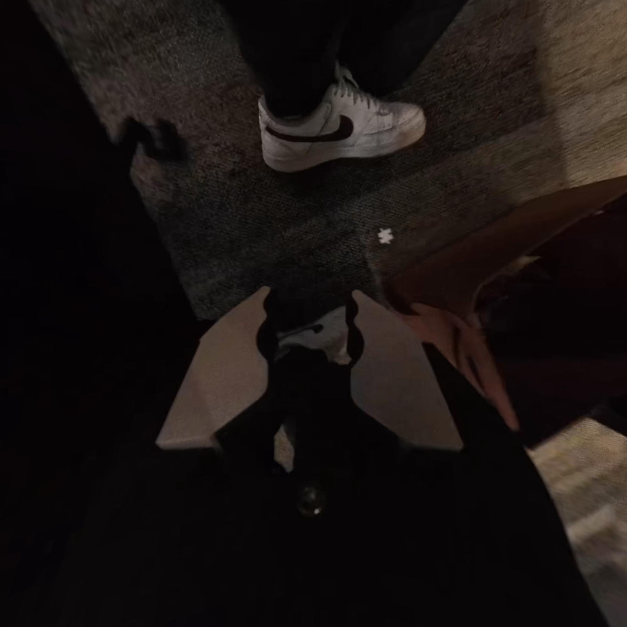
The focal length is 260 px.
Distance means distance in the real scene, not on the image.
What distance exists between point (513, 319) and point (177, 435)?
69.4 centimetres

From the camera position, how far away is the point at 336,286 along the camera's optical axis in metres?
0.620

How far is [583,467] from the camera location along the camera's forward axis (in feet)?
3.024

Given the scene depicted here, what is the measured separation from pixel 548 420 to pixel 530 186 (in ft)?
1.735

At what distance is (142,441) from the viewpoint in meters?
0.061

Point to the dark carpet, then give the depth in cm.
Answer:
[271,237], 57.8 cm

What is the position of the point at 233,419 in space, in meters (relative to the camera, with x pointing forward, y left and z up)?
(0.066, 0.020, -0.027)

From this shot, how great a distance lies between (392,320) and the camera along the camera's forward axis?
4.10 inches

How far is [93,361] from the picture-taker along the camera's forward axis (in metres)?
0.107

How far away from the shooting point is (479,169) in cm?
59.9

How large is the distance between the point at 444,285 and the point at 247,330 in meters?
0.443

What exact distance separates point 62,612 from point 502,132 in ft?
2.762

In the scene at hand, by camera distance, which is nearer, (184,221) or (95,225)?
(95,225)

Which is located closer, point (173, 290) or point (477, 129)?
point (173, 290)

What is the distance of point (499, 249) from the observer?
451mm

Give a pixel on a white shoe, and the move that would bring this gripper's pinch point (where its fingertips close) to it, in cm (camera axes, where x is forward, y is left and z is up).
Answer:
[339, 132], offset (35.2, -4.9, 33.0)

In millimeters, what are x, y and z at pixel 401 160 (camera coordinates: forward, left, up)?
(573, -191, 334)

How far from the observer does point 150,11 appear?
0.470 metres

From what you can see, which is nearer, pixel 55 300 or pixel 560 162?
pixel 55 300
